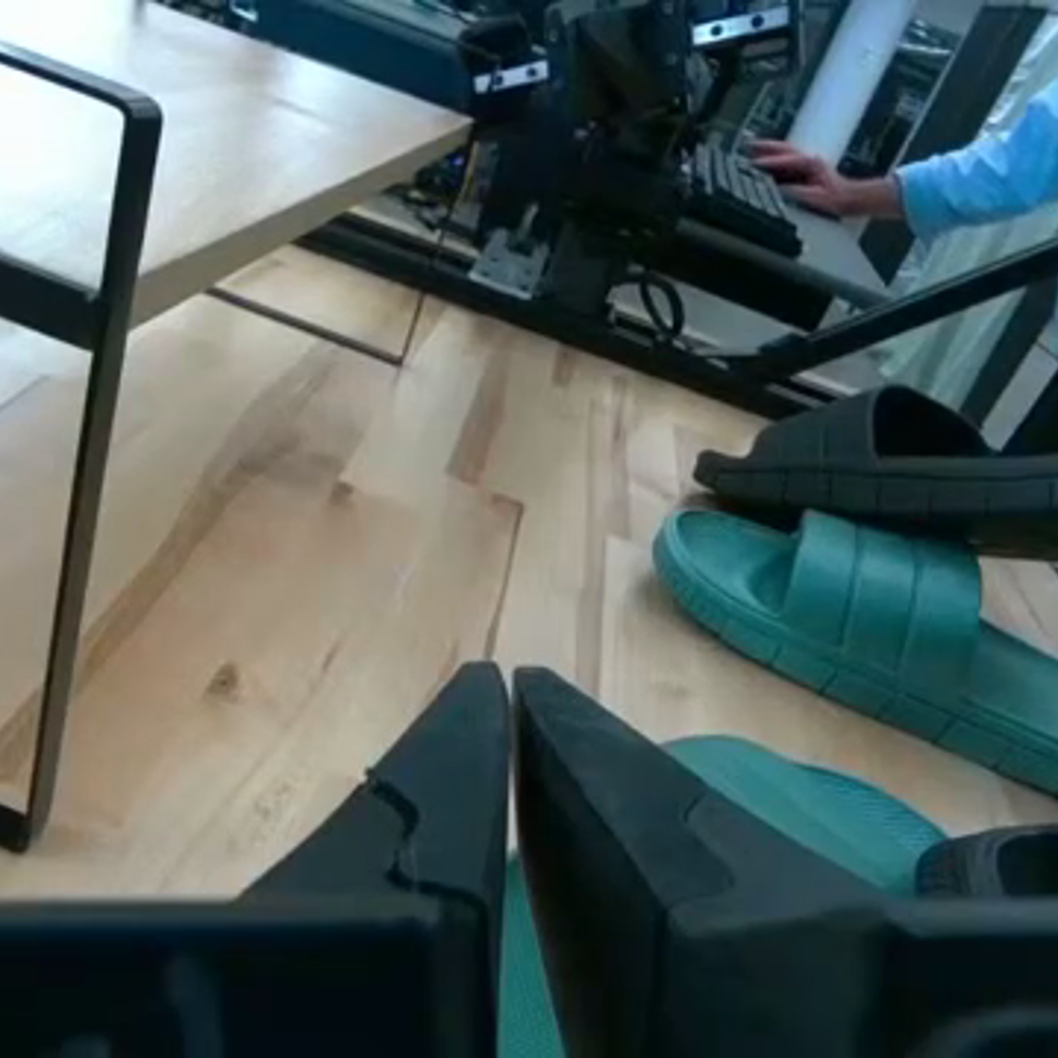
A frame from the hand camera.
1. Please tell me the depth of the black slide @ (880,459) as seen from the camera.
44.3 cm
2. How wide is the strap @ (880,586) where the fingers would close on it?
8.5 cm
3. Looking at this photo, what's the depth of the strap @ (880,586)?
42.3 cm
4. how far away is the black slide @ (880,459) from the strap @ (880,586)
6.2 cm
